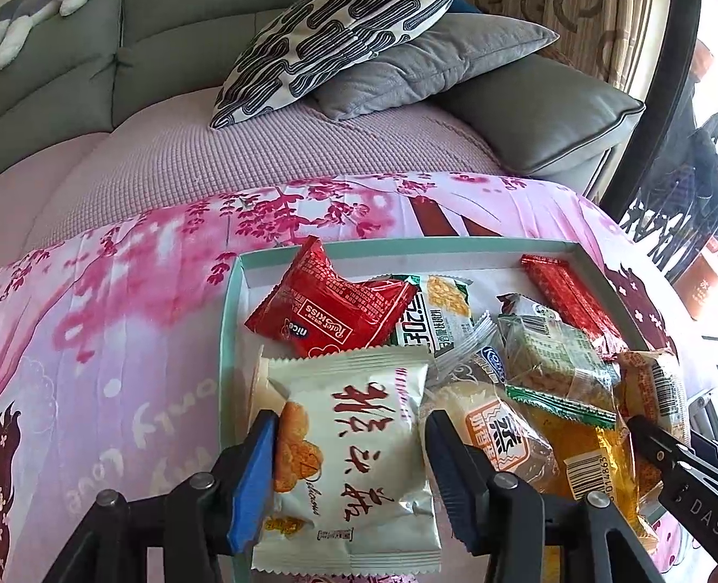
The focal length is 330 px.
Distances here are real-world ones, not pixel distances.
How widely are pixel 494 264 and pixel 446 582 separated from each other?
22.8cm

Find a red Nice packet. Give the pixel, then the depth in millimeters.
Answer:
(335, 307), 165 millimeters

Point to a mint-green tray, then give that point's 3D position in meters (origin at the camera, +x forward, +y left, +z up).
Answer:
[395,246], at (0.232, -0.025, 0.032)

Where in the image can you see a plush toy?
(39, 5)

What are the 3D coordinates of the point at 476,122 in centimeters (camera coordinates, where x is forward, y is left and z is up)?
(46.2, -18.7, 27.7)

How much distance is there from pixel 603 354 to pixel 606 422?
0.075 m

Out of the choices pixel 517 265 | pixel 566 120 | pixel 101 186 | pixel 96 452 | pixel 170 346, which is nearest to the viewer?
pixel 96 452

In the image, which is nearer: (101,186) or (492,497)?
(492,497)

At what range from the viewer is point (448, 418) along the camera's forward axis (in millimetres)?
101

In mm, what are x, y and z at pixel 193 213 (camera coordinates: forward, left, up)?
(281, 154, 78)

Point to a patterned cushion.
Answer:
(341, 32)

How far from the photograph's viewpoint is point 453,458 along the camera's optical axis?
0.265 feet

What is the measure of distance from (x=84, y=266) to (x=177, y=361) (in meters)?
0.170

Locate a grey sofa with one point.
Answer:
[54,86]

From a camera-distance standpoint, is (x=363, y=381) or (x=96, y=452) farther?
(x=96, y=452)

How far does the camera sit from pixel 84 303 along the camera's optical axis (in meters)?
0.210

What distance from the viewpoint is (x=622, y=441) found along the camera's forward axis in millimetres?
114

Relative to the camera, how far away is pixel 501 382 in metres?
0.132

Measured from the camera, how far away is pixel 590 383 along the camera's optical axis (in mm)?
127

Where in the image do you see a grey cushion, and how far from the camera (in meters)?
[427, 64], 0.396 meters

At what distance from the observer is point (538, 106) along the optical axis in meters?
0.392

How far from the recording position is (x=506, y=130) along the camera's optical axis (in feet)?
1.381
